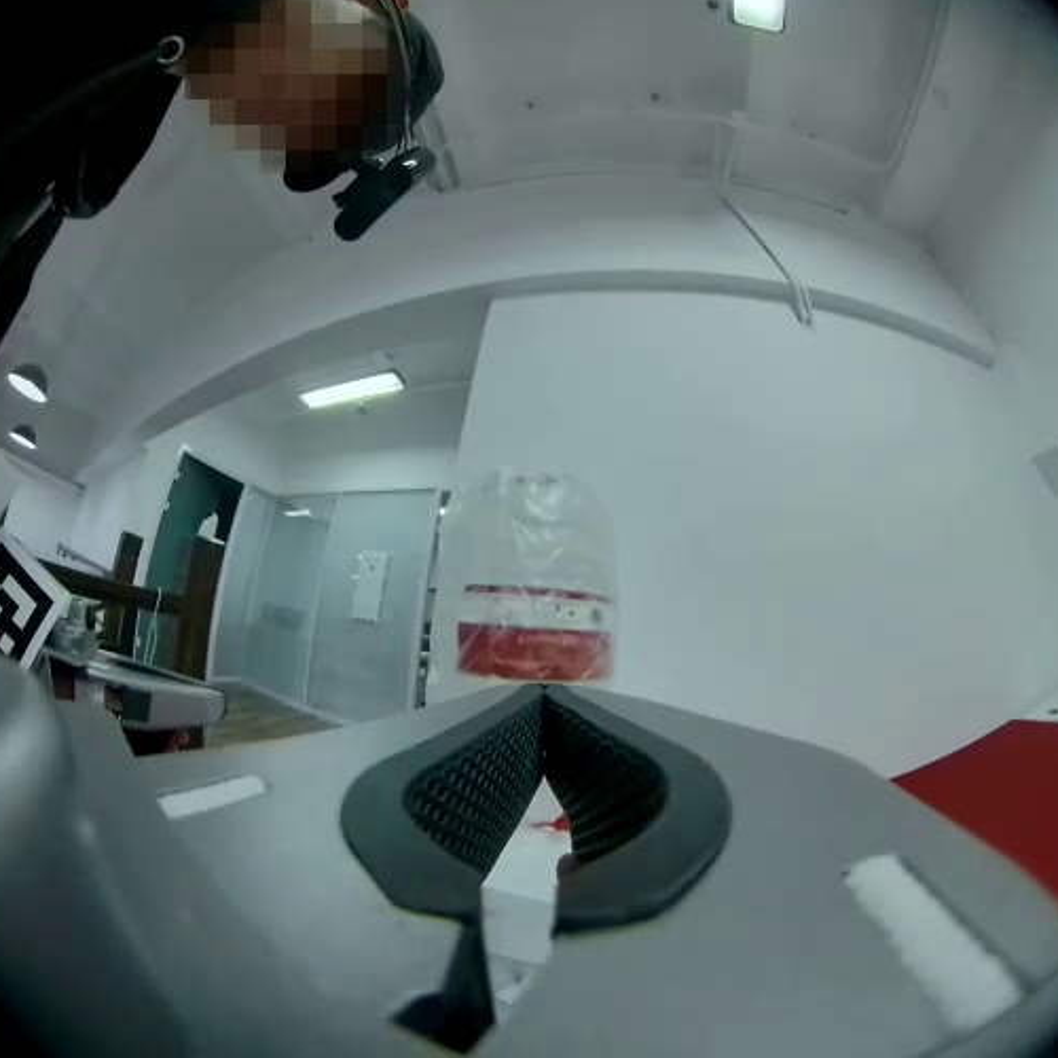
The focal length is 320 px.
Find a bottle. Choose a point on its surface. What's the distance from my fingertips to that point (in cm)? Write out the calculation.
Where the fingertips would meet: at (526, 673), depth: about 10.7 cm
Bottle: at (530, 576), depth: about 33.7 cm
Ahead = object depth - fingertip depth = 33.7 - 10.7 = 23.0 cm
Right of the fingertips: about -1.1 cm
Down from the fingertips: about 0.4 cm
Distance = sqrt(ahead^2 + right^2 + down^2) = sqrt(23.0^2 + (-1.1)^2 + 0.4^2) = 23.0 cm
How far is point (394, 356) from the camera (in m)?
2.14
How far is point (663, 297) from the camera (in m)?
0.78
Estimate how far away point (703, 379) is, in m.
0.68
